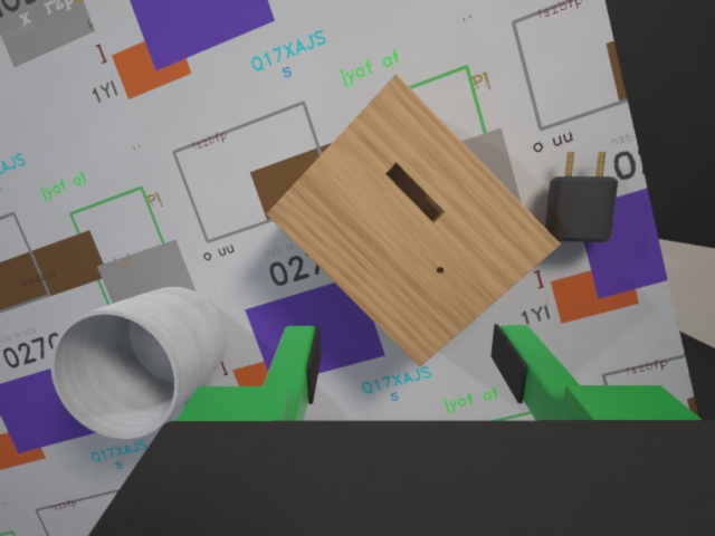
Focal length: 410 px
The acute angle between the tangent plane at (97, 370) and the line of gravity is 1 degree.
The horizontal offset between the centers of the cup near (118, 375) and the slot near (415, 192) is 21.7 cm.
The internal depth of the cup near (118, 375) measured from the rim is 7.0 cm.
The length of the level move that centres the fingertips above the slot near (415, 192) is 4.6 cm.
